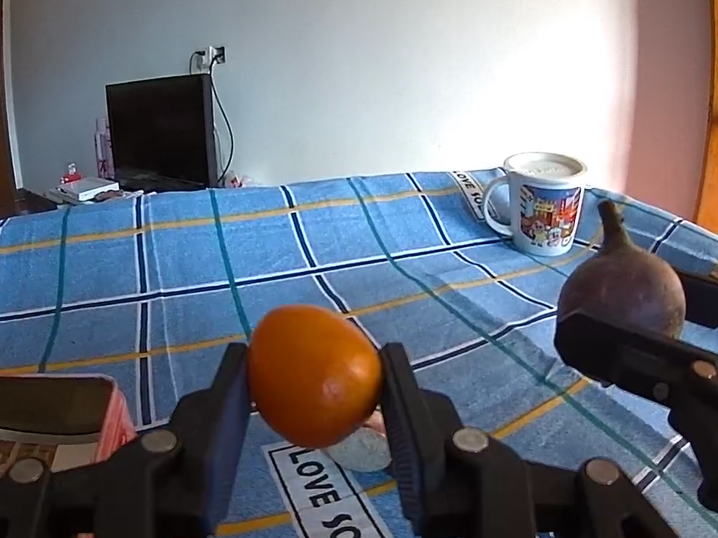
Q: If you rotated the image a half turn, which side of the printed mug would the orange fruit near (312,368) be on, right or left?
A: Right
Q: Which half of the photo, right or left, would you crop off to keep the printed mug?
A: Left
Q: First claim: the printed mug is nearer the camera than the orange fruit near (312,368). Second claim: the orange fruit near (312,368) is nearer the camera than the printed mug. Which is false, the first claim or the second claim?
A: The first claim
